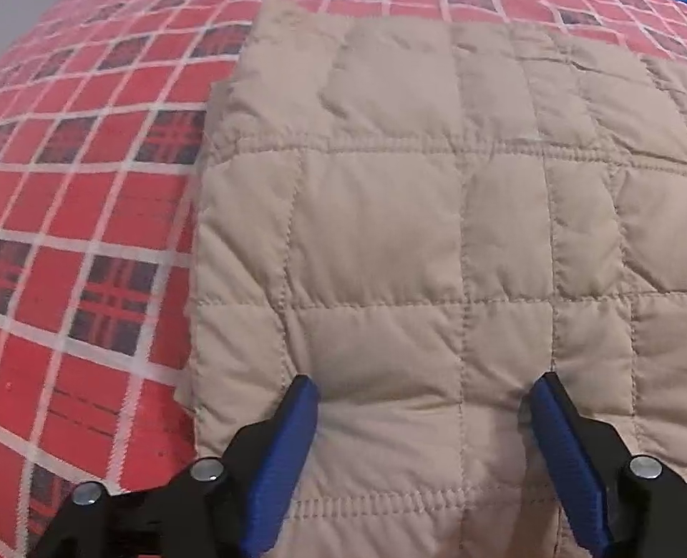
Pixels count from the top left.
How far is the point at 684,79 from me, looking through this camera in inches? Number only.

6.4

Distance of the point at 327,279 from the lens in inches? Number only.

5.0

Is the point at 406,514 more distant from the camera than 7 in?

No.

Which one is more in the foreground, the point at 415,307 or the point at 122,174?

point at 415,307

